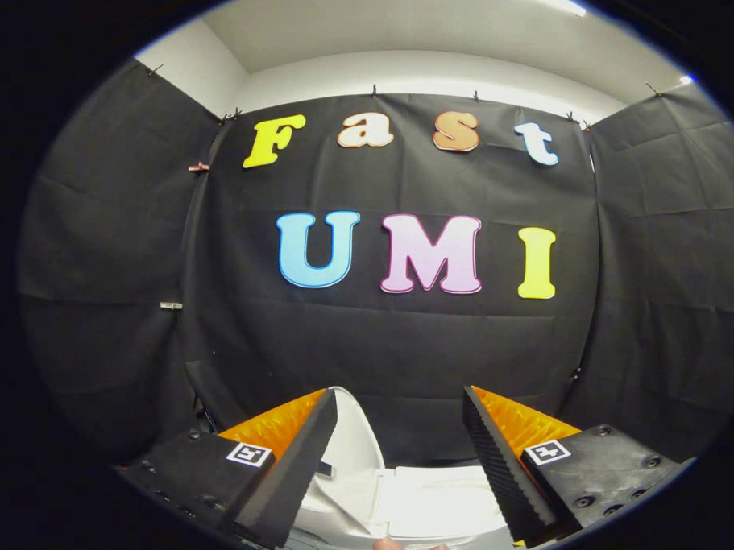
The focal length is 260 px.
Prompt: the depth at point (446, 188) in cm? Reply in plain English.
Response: Looking through the camera, point (446, 188) is about 92.3cm away.

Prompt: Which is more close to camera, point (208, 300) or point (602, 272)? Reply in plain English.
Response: Comparing point (208, 300) and point (602, 272), the smaller distance from the camera belongs to point (602, 272).

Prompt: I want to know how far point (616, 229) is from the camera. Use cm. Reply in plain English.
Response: Along the camera's viewing axis, point (616, 229) is 68.3cm out.

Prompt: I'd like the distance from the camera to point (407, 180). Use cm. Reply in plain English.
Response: The z-distance from the camera to point (407, 180) is 94.9cm.

